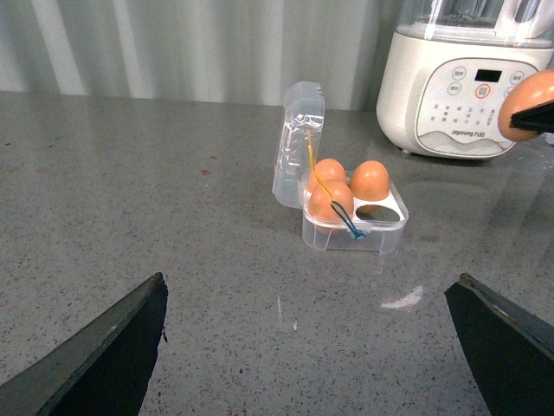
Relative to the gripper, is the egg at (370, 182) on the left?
No.
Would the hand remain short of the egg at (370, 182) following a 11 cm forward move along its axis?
Yes.
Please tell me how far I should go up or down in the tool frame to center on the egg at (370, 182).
7.8 cm down.
